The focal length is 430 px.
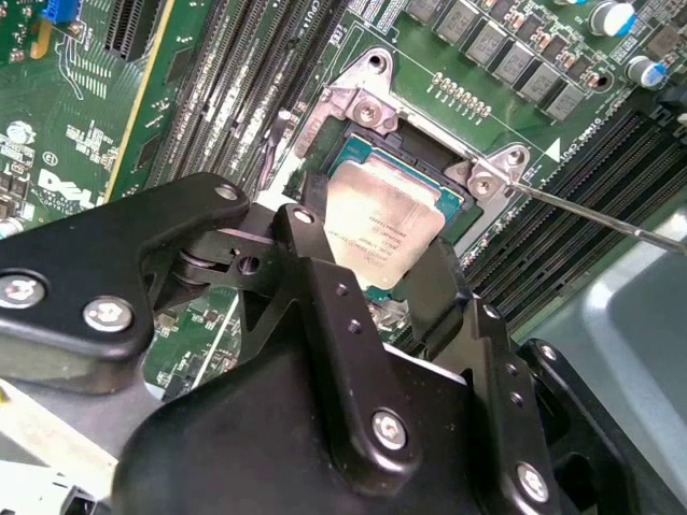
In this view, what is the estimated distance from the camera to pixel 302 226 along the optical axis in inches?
4.16

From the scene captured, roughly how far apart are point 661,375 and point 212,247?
0.143 metres

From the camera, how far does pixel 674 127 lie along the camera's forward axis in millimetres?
126

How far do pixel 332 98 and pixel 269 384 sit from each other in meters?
0.097

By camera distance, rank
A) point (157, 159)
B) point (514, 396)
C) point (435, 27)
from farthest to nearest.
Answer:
point (157, 159)
point (435, 27)
point (514, 396)

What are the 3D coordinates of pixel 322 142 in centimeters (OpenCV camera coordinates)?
(-0.7, -3.9, 14.3)

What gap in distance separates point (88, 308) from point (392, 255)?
0.357ft

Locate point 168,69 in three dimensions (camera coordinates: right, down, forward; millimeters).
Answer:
(-47, -50, 113)

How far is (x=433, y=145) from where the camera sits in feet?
0.466

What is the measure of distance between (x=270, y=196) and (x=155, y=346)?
12.3 centimetres

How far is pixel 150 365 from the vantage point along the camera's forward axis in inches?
8.32

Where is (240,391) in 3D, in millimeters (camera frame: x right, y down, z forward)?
(-15, 20, 63)

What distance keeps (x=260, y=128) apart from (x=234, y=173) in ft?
0.063

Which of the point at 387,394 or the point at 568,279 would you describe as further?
the point at 568,279

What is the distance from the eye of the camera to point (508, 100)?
133 millimetres

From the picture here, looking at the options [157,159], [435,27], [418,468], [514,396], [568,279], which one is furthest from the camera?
[568,279]

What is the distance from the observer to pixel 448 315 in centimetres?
12.7

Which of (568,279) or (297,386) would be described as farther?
(568,279)

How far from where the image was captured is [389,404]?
66 millimetres

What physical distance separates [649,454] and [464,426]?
87 millimetres

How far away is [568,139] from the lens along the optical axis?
13.9 cm

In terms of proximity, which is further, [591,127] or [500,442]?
[591,127]

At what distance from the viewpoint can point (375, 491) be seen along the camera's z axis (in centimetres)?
5.9
